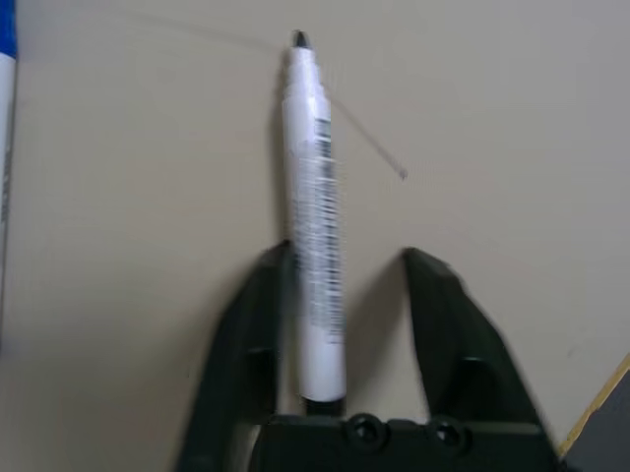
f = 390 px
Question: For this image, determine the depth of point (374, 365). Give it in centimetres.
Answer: about 12.9 centimetres

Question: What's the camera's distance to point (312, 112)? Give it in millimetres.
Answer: about 115 millimetres

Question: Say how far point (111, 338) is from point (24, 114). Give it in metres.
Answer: about 0.077 metres

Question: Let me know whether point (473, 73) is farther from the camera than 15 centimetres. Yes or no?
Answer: no

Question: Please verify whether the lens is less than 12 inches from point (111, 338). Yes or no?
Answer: yes

